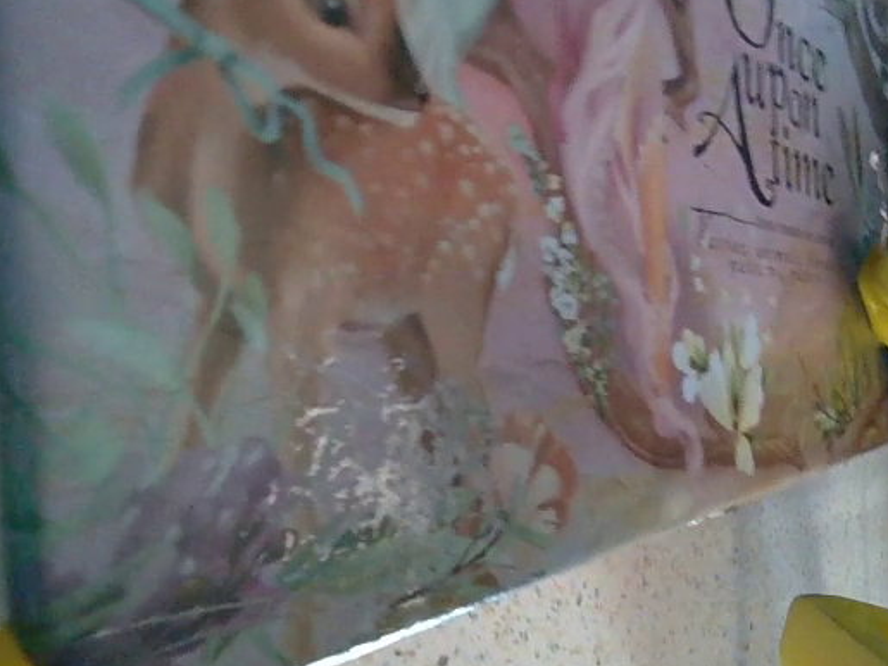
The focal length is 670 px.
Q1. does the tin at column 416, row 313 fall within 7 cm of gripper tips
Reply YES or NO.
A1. YES

